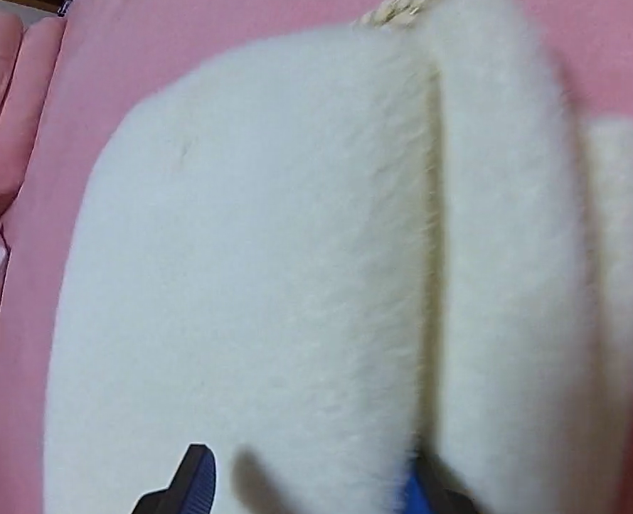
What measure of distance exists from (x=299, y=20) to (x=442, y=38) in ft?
0.392

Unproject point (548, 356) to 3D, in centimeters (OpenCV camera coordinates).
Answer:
(5.8, 2.2, 9.5)

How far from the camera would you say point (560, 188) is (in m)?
0.103

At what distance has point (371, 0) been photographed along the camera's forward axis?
0.188 meters

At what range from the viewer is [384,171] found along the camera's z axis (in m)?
0.131

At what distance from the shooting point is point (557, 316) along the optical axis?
0.317ft

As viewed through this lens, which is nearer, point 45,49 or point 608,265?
point 608,265

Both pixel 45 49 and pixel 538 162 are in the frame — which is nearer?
pixel 538 162

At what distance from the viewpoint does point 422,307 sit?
119 millimetres

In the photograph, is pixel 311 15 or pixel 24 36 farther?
pixel 24 36

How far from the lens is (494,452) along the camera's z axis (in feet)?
0.309

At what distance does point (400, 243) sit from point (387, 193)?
0.054 feet

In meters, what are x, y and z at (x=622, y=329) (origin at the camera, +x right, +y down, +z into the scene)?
(0.080, 0.015, 0.093)

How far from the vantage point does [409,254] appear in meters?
0.123

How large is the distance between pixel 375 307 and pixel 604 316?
64 mm

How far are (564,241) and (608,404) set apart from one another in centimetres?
4.4

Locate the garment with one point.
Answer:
(274,293)

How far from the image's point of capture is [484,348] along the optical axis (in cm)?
10.5
